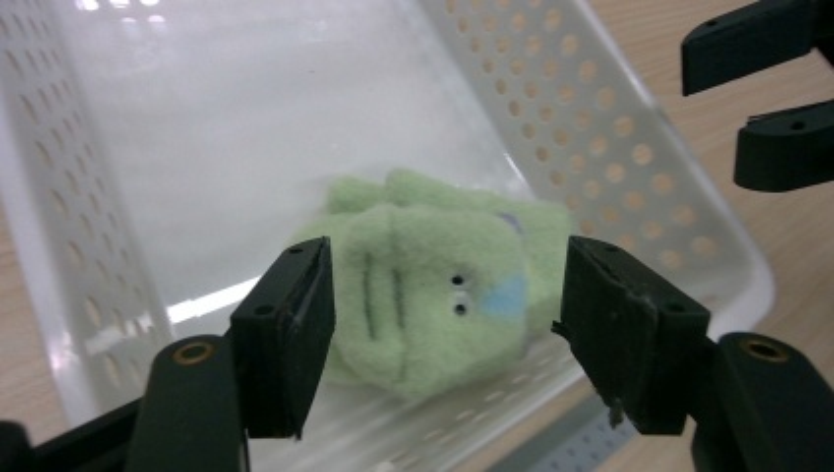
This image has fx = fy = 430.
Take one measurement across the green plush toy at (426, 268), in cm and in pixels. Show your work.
Physical size ≈ 9.1 cm
Opposite edges: (397, 396), (446, 183)
Size in the image = √((446 - 397)² + (396 - 183)²) = 219 px
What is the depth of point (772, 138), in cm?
12.0
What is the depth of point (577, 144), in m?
0.212
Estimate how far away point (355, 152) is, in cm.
22.0
